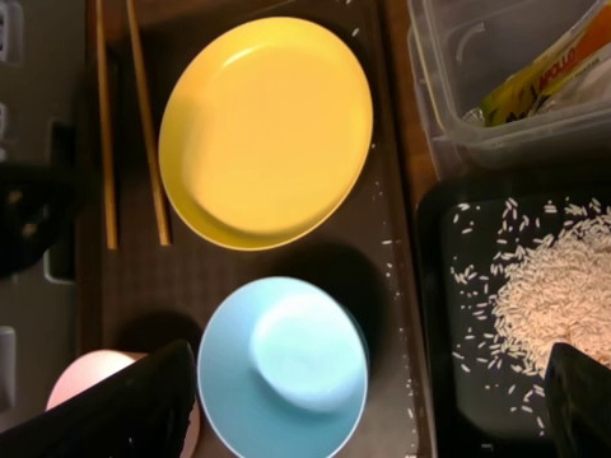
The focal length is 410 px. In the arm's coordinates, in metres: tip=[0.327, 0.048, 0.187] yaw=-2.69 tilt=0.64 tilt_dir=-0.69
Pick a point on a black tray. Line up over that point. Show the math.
Black tray: pixel (477, 428)
Going straight down, the gripper lands at: (452, 320)
Offset right in the image ≈ 0.015 m
Offset up in the image ≈ -0.068 m
Image right, in the arm's axes = (cos(yaw), sin(yaw)) = (cos(-2.69), sin(-2.69)) = (-0.900, -0.436)
Image up, in the arm's axes = (-sin(yaw), cos(yaw)) = (0.436, -0.900)
Move = offset right × image right + offset up × image up = 0.015 × (-0.900, -0.436) + (-0.068) × (0.436, -0.900) = (-0.043, 0.055) m
Target = tip + move = (0.327, 0.048) + (-0.043, 0.055) = (0.284, 0.103) m
Distance to move = √((-0.043)² + 0.055²) = 0.070 m
Lined up before the move (within 0.02 m)? 0.070 ≥ 0.02, so no
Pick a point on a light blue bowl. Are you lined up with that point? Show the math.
Light blue bowl: pixel (283, 367)
Going straight down, the gripper lands at: (452, 320)
Offset right in the image ≈ -0.123 m
Offset up in the image ≈ -0.037 m
Image right, in the arm's axes = (cos(yaw), sin(yaw)) = (cos(-2.69), sin(-2.69)) = (-0.900, -0.436)
Image up, in the arm's axes = (-sin(yaw), cos(yaw)) = (0.436, -0.900)
Move = offset right × image right + offset up × image up = -0.123 × (-0.900, -0.436) + (-0.037) × (0.436, -0.900) = (0.095, 0.087) m
Target = tip + move = (0.327, 0.048) + (0.095, 0.087) = (0.422, 0.135) m
Distance to move = √(0.095² + 0.087²) = 0.129 m
Lined up (within 0.02 m)? 0.129 ≥ 0.02, so no
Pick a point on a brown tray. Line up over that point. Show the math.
Brown tray: pixel (153, 288)
Going straight down, the gripper lands at: (452, 320)
Offset right in the image ≈ -0.249 m
Offset up in the image ≈ 0.020 m
Image right, in the arm's axes = (cos(yaw), sin(yaw)) = (cos(-2.69), sin(-2.69)) = (-0.900, -0.436)
Image up, in the arm's axes = (-sin(yaw), cos(yaw)) = (0.436, -0.900)
Move = offset right × image right + offset up × image up = -0.249 × (-0.900, -0.436) + 0.020 × (0.436, -0.900) = (0.233, 0.091) m
Target = tip + move = (0.327, 0.048) + (0.233, 0.091) = (0.560, 0.139) m
Distance to move = √(0.233² + 0.091²) = 0.250 m
Lined up before the move (within 0.02 m)? 0.250 ≥ 0.02, so no
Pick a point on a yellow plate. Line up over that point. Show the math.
Yellow plate: pixel (265, 131)
Going straight down, the gripper lands at: (452, 320)
Offset right in the image ≈ -0.144 m
Offset up in the image ≈ 0.145 m
Image right, in the arm's axes = (cos(yaw), sin(yaw)) = (cos(-2.69), sin(-2.69)) = (-0.900, -0.436)
Image up, in the arm's axes = (-sin(yaw), cos(yaw)) = (0.436, -0.900)
Move = offset right × image right + offset up × image up = -0.144 × (-0.900, -0.436) + 0.145 × (0.436, -0.900) = (0.193, -0.068) m
Target = tip + move = (0.327, 0.048) + (0.193, -0.068) = (0.520, -0.020) m
Distance to move = √(0.193² + (-0.068)²) = 0.205 m
Lined up before the move (within 0.02 m)? 0.205 ≥ 0.02, so no
